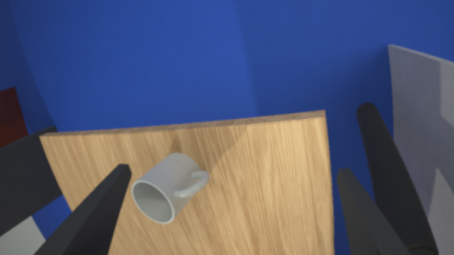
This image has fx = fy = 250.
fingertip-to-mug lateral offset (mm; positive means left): +91
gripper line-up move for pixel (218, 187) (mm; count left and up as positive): [+39, -199]
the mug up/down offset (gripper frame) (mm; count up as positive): -151
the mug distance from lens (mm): 294
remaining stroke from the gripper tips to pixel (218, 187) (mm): 162
